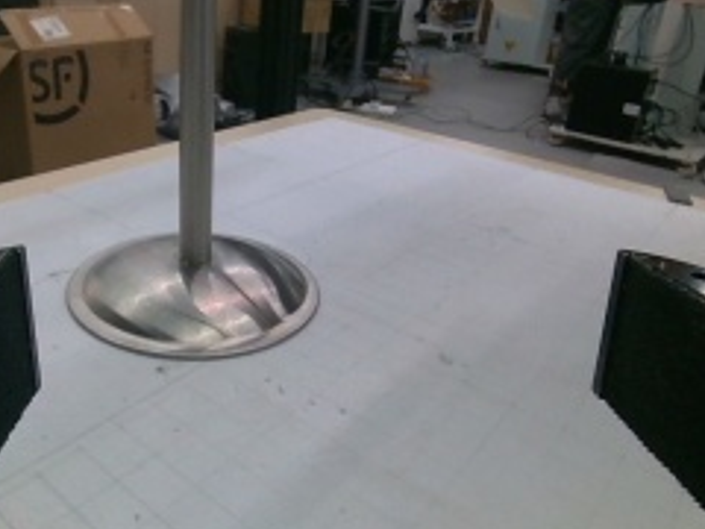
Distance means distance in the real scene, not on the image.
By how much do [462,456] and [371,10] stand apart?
4.082m

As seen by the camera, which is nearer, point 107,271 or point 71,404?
point 71,404

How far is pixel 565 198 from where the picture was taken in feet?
2.052

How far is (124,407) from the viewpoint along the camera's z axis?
27.8 cm

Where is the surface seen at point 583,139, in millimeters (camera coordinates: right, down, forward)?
(1107, -613, 3295)

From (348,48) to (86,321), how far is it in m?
3.900

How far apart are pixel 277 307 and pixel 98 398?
119 mm

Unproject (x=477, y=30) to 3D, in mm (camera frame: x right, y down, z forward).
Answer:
(908, -1735, 4862)

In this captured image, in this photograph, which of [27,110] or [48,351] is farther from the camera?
[27,110]

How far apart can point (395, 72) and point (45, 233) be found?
12.946 feet

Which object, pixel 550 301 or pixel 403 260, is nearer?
pixel 550 301

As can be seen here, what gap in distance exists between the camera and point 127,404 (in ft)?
0.918

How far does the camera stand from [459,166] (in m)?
0.692

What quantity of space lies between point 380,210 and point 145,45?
1.853m

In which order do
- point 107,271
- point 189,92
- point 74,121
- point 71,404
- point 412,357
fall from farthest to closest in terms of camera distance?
point 74,121 > point 107,271 > point 412,357 > point 189,92 > point 71,404

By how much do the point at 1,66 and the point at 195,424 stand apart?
181.5cm

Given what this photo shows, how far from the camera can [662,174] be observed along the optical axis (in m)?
3.088

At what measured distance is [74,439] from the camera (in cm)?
25.5

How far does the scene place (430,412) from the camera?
12.13 inches

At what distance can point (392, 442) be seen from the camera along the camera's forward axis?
28.6 cm

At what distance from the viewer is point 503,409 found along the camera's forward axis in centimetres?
31.8

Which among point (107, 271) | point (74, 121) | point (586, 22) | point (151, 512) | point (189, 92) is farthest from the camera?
point (586, 22)

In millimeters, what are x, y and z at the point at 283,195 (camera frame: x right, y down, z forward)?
(-60, -60, 546)
